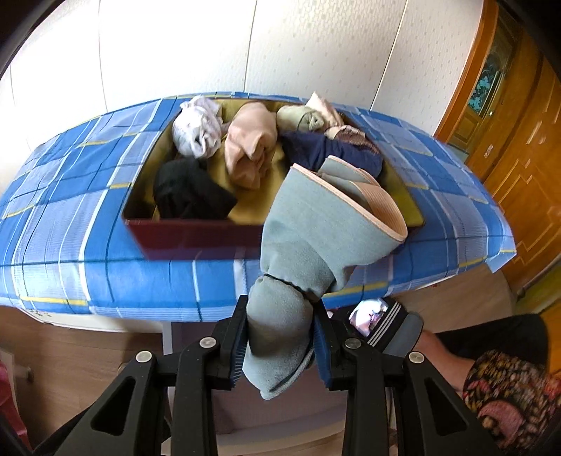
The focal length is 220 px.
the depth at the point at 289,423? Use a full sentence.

The range from the camera to the point at 289,423 is 29.3 centimetres.

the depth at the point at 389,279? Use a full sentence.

The range from the camera to the point at 389,279 is 22.3 centimetres.

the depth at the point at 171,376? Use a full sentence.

The range from the camera to the point at 171,376 is 6.2 centimetres.

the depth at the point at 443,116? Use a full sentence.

The range from the camera to the point at 443,116 is 54.4 centimetres.

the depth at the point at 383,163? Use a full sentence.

The range from the camera to the point at 383,163 is 24.1 centimetres.

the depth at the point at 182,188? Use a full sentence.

The range from the camera to the point at 182,188 is 16.7 centimetres.

